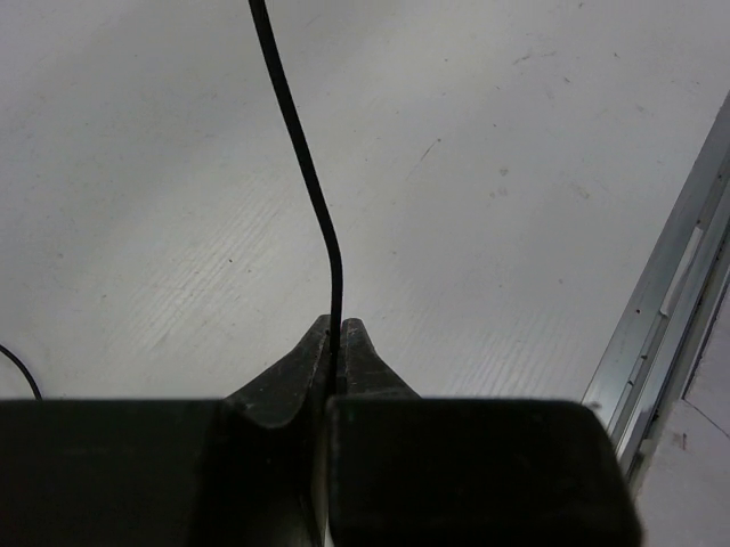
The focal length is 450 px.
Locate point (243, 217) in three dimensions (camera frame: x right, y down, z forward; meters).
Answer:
(-0.069, -0.037, 0.275)

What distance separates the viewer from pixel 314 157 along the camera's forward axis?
29.3 cm

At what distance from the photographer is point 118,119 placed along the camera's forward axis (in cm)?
29.4

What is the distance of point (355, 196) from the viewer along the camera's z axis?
284mm

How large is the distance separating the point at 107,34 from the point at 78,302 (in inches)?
7.98

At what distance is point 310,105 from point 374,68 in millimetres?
57

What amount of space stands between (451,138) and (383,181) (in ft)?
0.194

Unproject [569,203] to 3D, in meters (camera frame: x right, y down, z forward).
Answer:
(0.140, -0.049, 0.292)

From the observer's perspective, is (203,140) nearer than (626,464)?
No

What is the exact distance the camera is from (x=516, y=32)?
34.3 cm

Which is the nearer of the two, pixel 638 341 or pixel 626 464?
pixel 626 464

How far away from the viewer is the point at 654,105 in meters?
0.325

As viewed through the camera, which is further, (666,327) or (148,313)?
(666,327)

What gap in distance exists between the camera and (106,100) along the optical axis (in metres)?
0.299

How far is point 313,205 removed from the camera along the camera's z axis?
280mm

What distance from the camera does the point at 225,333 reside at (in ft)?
0.817

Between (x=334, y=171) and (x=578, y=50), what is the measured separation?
219 mm
